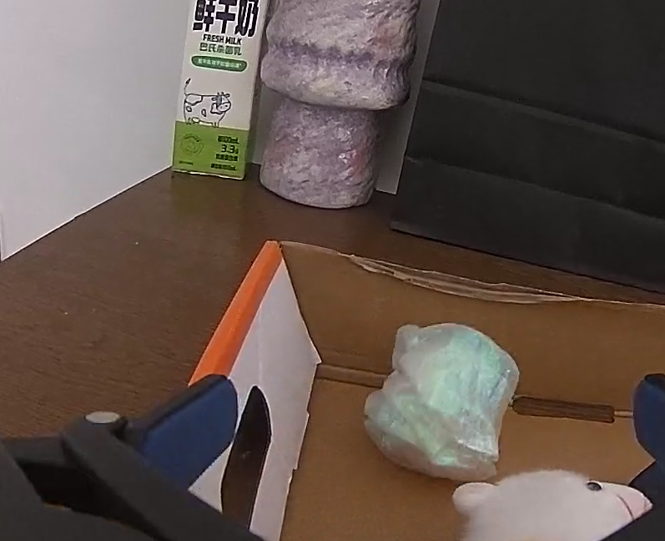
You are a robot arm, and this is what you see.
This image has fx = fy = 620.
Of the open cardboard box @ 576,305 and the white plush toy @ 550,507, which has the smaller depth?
the white plush toy

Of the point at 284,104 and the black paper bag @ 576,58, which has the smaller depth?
the black paper bag @ 576,58

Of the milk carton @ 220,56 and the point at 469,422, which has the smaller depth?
the point at 469,422

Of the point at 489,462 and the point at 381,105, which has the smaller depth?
the point at 489,462

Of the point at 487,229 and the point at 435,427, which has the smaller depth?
the point at 435,427

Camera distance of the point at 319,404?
29.9 cm

